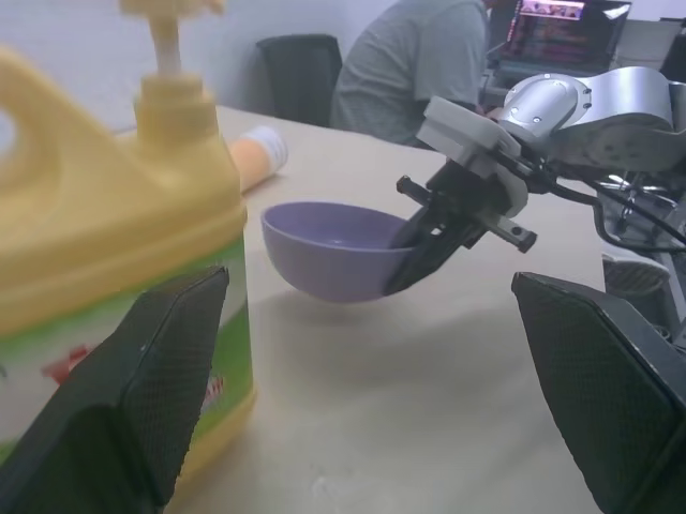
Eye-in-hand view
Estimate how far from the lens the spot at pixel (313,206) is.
36.8 cm
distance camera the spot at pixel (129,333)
6.7 cm
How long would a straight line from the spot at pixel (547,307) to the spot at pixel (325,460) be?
21.0 cm
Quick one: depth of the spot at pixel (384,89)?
95.5 cm
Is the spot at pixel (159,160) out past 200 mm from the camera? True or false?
false
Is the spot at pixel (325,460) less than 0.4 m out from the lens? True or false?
true
